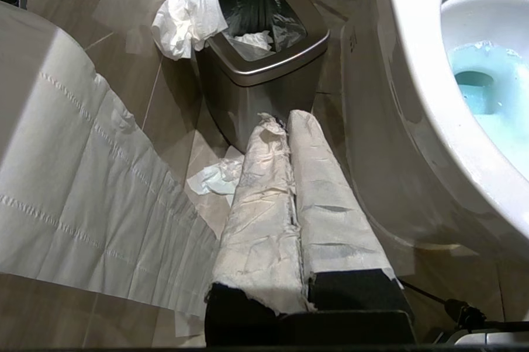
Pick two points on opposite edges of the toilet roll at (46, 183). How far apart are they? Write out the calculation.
Physical size: about 10.5 cm
Endpoints: (27, 277), (75, 42)
Size in pixels = sqrt((75 - 27)^2 + (277 - 42)^2) = 240 px
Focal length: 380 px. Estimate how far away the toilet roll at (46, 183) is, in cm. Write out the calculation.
Depth = focal length * physical size / size in pixels = 380 * 10.5 / 240 = 16.6 cm
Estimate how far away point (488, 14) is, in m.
0.54
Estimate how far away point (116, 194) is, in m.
0.23
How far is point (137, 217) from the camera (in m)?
0.25
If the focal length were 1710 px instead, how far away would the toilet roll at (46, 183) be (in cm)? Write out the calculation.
Depth = focal length * physical size / size in pixels = 1710 * 10.5 / 240 = 74.8 cm
